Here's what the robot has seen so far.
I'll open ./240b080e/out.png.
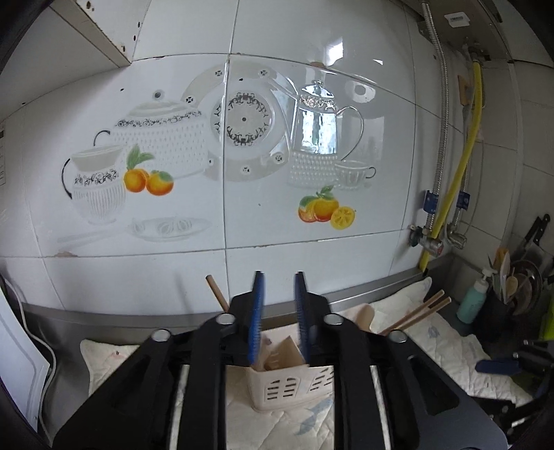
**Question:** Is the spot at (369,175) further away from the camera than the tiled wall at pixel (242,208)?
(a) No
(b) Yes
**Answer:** (b) Yes

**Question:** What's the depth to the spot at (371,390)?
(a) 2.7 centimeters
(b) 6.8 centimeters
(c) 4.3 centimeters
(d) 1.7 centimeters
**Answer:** (c) 4.3 centimeters

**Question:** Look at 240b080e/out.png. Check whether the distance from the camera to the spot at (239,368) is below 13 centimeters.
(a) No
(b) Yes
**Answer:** (a) No

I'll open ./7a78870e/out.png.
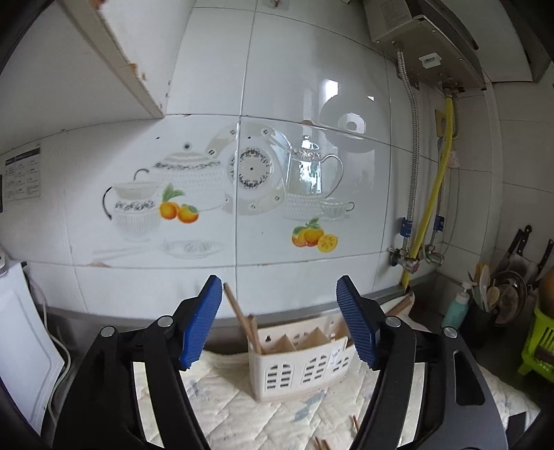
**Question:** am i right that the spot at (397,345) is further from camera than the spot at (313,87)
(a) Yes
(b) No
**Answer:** (b) No

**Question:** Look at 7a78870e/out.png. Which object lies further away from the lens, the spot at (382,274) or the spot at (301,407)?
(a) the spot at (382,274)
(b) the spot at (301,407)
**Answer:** (a) the spot at (382,274)

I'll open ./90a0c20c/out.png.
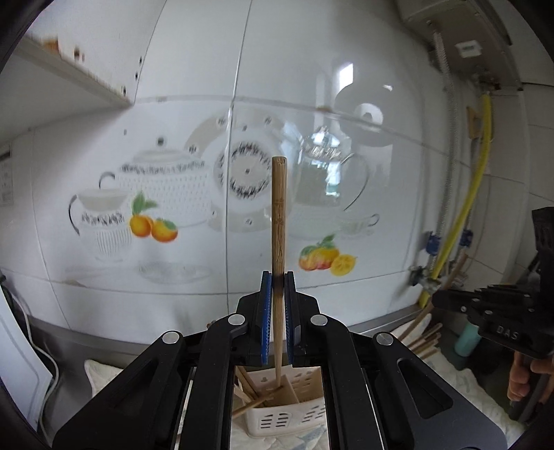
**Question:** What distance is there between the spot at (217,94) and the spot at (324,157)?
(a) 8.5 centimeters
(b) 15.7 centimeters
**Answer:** (b) 15.7 centimeters

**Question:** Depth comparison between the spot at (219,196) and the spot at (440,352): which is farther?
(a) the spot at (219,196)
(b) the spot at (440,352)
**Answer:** (b) the spot at (440,352)

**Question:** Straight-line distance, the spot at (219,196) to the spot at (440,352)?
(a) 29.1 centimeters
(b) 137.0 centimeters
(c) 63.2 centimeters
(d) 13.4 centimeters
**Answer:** (c) 63.2 centimeters

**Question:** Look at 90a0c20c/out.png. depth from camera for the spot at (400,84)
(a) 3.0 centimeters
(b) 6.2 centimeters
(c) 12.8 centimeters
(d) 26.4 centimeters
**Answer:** (d) 26.4 centimeters

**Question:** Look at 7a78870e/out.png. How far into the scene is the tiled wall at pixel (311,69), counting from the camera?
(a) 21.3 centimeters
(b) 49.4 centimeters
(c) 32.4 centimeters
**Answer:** (c) 32.4 centimeters

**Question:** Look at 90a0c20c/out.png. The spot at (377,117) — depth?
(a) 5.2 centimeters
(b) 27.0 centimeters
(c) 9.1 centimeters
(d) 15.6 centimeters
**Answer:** (b) 27.0 centimeters

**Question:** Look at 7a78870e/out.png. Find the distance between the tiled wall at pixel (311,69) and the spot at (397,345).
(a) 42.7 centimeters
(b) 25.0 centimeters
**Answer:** (a) 42.7 centimeters

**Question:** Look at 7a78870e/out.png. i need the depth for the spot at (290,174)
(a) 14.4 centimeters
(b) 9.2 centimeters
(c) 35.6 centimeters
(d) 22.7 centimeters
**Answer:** (c) 35.6 centimeters

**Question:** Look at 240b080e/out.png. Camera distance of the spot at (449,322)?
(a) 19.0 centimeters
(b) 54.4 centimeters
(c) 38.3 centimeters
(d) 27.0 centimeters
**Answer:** (c) 38.3 centimeters

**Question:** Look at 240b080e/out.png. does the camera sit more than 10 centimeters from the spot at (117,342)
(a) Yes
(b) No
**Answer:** (a) Yes

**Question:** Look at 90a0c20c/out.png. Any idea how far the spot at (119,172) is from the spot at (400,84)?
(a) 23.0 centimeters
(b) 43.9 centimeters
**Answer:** (b) 43.9 centimeters

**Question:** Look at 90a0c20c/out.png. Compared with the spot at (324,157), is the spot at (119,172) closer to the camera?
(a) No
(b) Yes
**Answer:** (b) Yes

